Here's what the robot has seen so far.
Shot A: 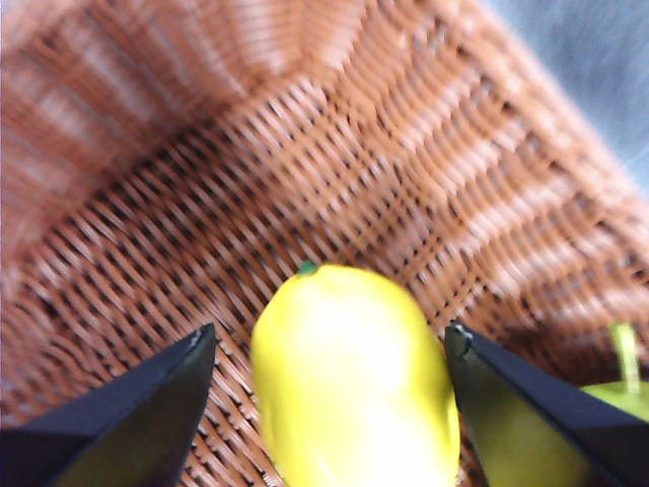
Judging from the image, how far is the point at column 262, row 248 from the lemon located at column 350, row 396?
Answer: 3.1 inches.
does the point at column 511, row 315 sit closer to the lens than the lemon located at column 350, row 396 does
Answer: No.
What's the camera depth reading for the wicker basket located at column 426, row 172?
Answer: 6.7 inches.
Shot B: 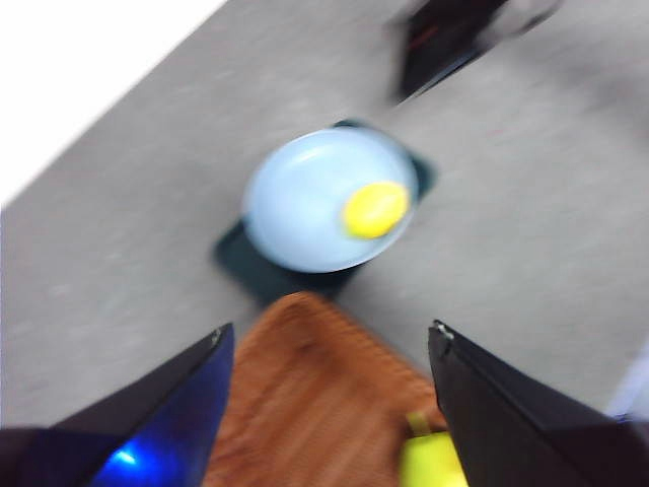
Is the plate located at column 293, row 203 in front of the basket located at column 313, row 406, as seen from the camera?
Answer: No.
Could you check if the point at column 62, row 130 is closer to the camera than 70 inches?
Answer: Yes.
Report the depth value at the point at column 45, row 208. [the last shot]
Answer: 27.4 inches.
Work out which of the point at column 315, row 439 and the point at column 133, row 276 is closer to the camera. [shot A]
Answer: The point at column 315, row 439.
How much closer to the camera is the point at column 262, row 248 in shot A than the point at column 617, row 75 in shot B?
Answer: 16.2 inches.
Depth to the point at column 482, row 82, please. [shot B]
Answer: 24.7 inches.
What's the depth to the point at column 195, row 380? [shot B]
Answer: 4.0 inches.
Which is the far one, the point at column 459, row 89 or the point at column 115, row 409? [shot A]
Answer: The point at column 459, row 89.
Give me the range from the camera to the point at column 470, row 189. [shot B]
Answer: 21.9 inches.
